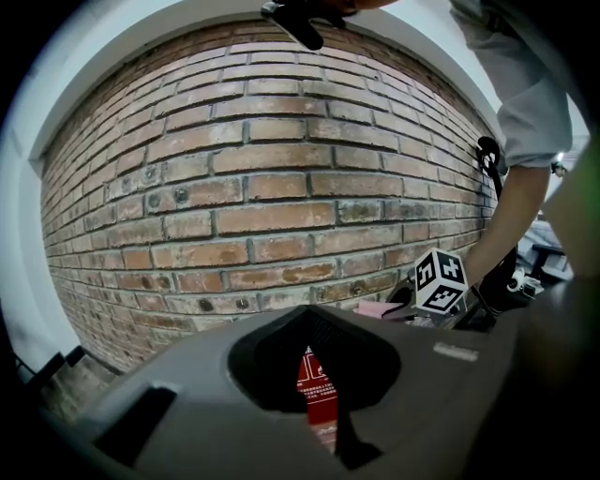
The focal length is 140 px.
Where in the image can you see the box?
(317, 388)

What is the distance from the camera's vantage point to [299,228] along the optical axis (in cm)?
27.4

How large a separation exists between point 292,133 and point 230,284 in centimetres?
33.1

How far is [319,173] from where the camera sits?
0.864 ft

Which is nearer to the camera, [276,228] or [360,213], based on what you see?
[276,228]

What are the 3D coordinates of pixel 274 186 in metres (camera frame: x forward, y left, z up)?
(0.253, 0.053, 0.099)

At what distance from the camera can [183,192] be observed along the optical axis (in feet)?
0.73

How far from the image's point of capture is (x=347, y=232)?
292 mm

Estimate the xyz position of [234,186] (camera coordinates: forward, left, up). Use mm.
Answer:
(241, 127, 98)

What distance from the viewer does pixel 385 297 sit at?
34.5 cm

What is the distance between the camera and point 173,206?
0.22 metres

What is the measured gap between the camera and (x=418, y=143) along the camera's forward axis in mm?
290

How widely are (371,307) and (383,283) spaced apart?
85 mm

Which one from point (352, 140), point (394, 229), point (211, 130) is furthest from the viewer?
point (394, 229)

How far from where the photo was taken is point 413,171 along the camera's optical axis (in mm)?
299

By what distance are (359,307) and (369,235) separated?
0.553 ft

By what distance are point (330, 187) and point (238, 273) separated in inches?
10.01
